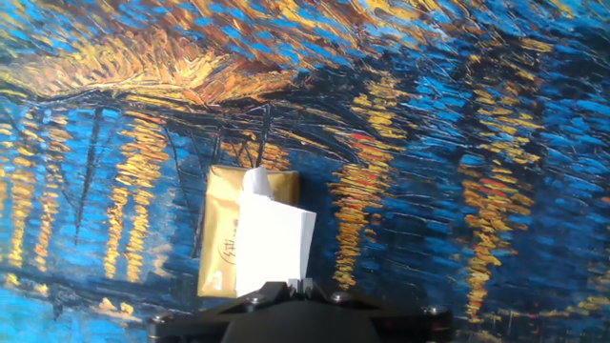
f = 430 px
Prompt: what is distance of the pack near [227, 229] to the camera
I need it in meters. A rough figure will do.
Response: Maybe 0.42 m.

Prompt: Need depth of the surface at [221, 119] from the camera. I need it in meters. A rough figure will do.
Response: Roughly 0.49 m.

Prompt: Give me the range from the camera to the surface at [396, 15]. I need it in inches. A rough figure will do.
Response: I'd estimate 19 in.

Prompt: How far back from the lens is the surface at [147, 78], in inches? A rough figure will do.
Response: Roughly 20 in from the viewpoint.

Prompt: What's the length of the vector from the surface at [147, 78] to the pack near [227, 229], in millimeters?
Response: Close to 208 mm.

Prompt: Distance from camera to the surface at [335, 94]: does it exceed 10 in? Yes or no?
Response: Yes

